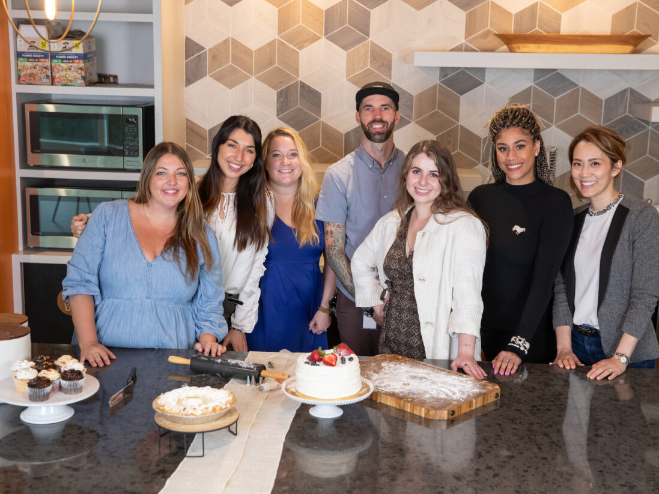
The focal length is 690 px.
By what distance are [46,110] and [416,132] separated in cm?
182

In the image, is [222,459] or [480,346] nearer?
[222,459]

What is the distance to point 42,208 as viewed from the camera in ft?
10.7

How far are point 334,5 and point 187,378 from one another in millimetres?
2415

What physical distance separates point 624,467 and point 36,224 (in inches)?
110

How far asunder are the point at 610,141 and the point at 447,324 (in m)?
0.78

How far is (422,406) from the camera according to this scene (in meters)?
1.59

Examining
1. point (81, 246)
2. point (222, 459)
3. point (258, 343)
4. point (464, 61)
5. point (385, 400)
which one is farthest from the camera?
point (464, 61)

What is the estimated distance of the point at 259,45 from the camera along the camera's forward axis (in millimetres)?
3617

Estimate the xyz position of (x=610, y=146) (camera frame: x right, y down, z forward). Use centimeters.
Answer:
(89, -32, 219)

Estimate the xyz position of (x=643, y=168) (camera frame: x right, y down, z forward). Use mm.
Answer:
(1640, -408, 3593)

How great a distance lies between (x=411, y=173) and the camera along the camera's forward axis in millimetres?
2233

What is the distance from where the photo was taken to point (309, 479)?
4.31ft

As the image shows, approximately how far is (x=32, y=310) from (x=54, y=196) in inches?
22.5

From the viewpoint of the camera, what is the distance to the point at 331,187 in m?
2.78

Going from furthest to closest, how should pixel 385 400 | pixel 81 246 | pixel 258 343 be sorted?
pixel 258 343 > pixel 81 246 > pixel 385 400

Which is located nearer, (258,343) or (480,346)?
(480,346)

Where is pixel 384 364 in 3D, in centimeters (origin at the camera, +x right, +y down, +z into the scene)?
(15, 32, 188)

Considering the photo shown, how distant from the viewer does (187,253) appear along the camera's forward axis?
2176 millimetres

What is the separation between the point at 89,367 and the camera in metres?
1.86

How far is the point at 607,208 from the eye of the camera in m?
2.23

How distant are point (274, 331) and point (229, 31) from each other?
5.69 feet

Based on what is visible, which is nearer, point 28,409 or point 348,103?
point 28,409
